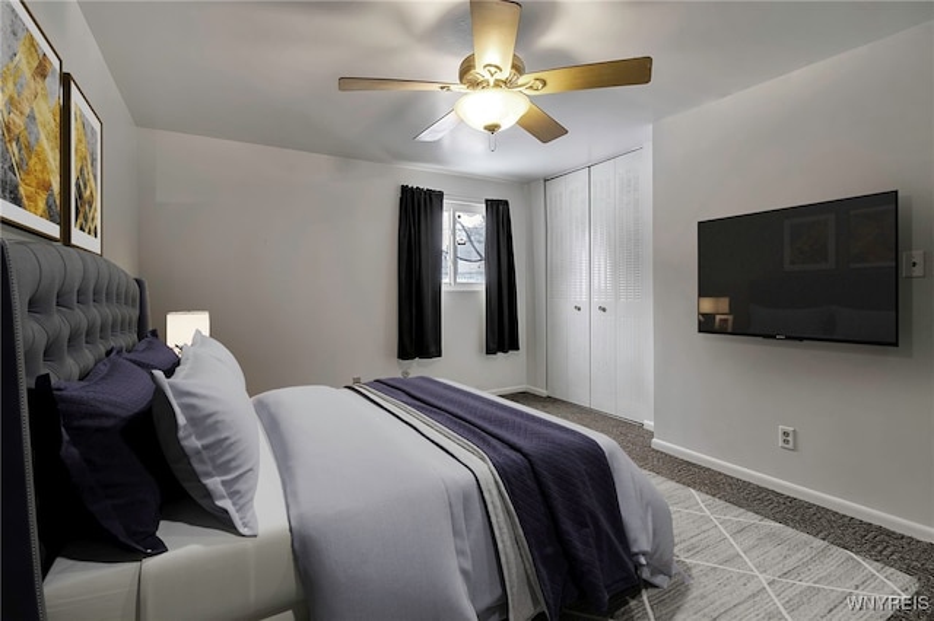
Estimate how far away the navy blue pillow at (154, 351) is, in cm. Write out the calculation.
Endpoints: (138, 341), (171, 375)
Actual size ≈ 20.0 cm
Size in pixels = √((171 − 138)² + (375 − 341)²) = 47 px
Focal length ≈ 440 px
Distance from the camera = focal length × actual size / size in pixels = 440 × 20.0 / 47 = 187.2 cm
